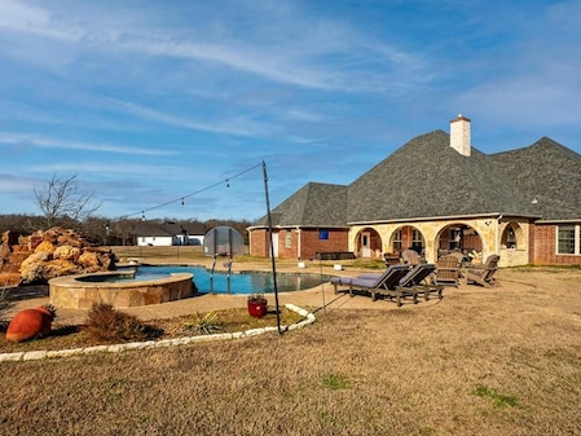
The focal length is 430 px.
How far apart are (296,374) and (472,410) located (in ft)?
7.41

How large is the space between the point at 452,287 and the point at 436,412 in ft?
38.4

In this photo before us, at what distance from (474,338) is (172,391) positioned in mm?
5806

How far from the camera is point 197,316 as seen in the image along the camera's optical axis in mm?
9468

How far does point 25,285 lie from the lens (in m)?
15.7

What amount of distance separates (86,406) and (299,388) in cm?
265

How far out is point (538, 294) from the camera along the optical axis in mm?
14108

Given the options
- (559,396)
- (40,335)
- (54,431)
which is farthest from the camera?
(40,335)

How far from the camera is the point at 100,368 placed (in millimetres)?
6107

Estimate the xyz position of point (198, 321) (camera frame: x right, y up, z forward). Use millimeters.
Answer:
(-1918, -2158, 8666)

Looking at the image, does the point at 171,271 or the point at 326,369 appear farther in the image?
the point at 171,271

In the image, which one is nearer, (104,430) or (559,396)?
(104,430)

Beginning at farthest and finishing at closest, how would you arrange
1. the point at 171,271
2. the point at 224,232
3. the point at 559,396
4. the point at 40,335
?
the point at 171,271 > the point at 224,232 > the point at 40,335 > the point at 559,396

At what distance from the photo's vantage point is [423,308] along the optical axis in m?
11.4

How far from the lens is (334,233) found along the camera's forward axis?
31283 mm

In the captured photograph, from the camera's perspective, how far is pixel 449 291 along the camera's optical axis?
14.9 meters

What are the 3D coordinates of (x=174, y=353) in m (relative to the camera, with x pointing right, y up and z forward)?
(-1.96, -2.28, 6.93)

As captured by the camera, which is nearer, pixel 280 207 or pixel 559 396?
pixel 559 396

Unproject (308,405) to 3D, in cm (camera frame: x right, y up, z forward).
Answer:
(21, -225, 506)

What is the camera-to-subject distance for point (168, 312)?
10593 mm

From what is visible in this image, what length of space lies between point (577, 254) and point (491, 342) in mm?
20599

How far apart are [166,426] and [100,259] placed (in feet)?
49.6

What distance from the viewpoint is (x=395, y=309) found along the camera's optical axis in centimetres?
1131
